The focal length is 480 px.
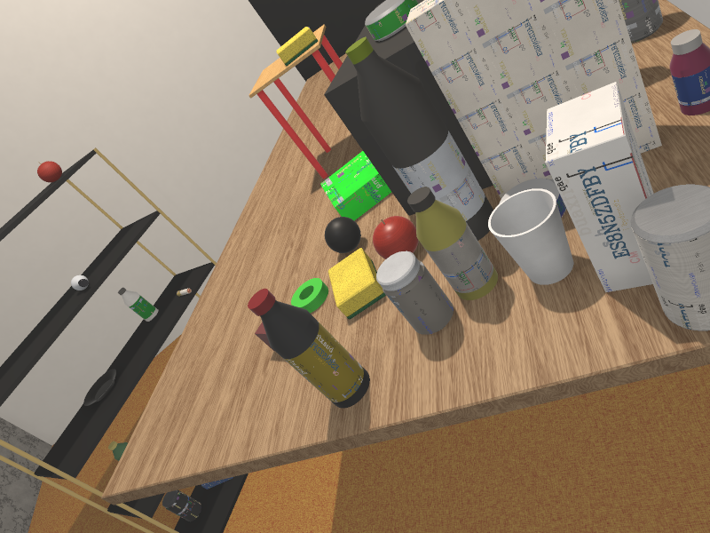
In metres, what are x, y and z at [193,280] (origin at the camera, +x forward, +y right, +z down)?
(1.976, -0.661, 0.056)

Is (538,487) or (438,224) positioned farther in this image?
(538,487)

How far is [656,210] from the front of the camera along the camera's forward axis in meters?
0.397

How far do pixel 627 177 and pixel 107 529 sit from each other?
2572mm

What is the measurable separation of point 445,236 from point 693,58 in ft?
1.214

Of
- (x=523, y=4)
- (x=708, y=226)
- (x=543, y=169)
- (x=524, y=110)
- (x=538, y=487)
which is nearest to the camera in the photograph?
(x=708, y=226)

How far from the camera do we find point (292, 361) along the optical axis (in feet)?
1.874

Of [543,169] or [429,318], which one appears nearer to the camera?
[429,318]

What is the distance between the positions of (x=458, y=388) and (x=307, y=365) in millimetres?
176

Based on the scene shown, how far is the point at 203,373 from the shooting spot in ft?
2.954

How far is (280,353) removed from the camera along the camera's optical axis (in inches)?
22.33

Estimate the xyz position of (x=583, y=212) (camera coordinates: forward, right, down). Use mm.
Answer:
(453, 214, -50)

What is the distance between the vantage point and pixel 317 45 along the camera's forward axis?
3.372 feet

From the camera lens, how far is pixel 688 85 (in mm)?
601

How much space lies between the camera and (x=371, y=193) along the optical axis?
95.4 cm

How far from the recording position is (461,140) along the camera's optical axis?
735mm

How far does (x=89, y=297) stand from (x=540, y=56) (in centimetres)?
151.8
